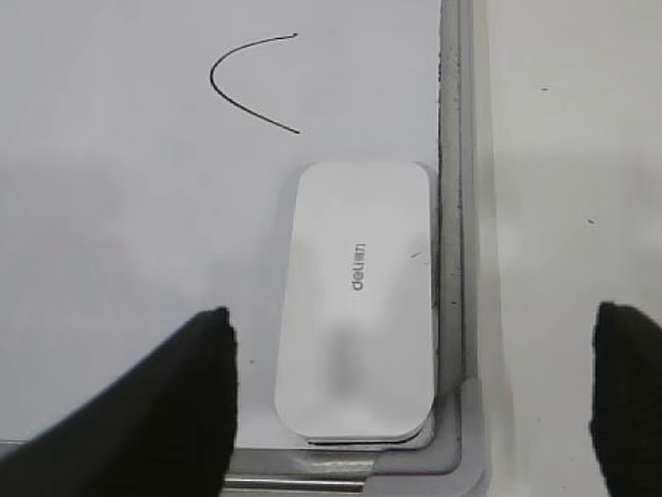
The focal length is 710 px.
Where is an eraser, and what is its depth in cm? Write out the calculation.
Pixel: (359, 297)
Opposite edges: (283, 302), (433, 302)
Span in pixels = 433 - 283 = 150 px
True span ≈ 6.1 cm
Distance = focal length × true span / span in pixels = 710 × 6.1 / 150 = 28.9 cm
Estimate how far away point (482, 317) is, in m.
0.33
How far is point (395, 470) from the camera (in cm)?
27.9
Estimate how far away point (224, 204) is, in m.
0.36
